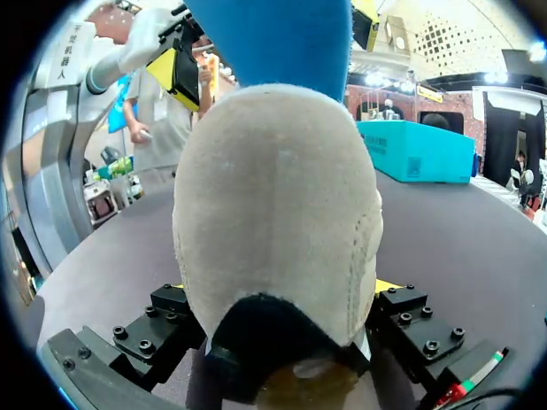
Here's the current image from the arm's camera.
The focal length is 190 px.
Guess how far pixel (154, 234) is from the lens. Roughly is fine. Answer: 0.23 m
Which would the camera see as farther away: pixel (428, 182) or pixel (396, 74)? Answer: pixel (396, 74)
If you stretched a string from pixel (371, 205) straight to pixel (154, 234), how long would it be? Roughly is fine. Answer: 0.27 m
